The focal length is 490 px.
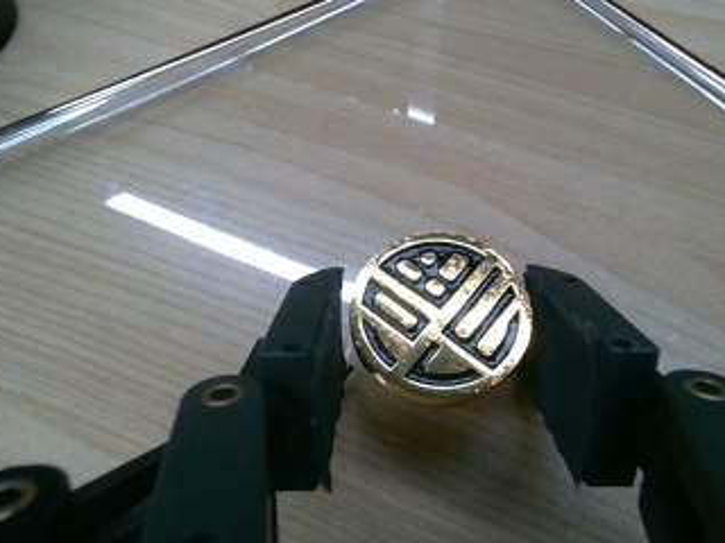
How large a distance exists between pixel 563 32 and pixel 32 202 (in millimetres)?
177

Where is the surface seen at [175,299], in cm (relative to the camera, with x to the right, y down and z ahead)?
(-4.7, 0.7, 12.8)

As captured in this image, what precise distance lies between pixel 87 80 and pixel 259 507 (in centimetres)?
17.3

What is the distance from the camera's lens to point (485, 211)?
0.13 m

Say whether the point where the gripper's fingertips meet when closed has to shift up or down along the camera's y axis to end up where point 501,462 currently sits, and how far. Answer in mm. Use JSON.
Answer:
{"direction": "down", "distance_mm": 34}

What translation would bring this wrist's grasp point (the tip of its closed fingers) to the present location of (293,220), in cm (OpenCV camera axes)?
(-3.4, -2.0, 2.5)

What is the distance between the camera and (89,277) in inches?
5.25

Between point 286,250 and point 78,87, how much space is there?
10.2cm

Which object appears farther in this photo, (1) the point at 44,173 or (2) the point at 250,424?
(1) the point at 44,173

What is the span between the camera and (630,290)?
11.8cm

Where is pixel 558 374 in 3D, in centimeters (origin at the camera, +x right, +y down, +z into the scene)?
(3.2, 1.7, 7.8)

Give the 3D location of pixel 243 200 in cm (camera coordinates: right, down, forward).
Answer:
(-3.3, -2.0, 14.2)

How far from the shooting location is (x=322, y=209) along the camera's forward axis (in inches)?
5.43

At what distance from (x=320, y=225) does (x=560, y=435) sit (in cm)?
8.2

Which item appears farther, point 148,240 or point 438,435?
point 148,240

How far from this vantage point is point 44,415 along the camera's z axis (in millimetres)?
116

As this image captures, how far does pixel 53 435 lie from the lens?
114mm

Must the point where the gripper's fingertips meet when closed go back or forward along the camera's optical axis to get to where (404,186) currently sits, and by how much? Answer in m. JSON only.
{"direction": "forward", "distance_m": 0.028}

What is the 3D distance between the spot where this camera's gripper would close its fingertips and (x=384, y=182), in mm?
44

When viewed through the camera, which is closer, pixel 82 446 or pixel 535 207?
pixel 82 446

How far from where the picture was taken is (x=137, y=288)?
0.13 meters

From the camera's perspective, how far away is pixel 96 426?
114 mm

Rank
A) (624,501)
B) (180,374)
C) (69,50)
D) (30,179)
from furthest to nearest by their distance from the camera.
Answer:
(69,50) > (30,179) > (180,374) > (624,501)

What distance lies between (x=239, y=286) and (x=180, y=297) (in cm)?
1.5

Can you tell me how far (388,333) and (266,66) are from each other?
4.79 inches

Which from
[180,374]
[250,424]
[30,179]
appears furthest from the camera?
[30,179]

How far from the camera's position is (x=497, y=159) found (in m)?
0.14
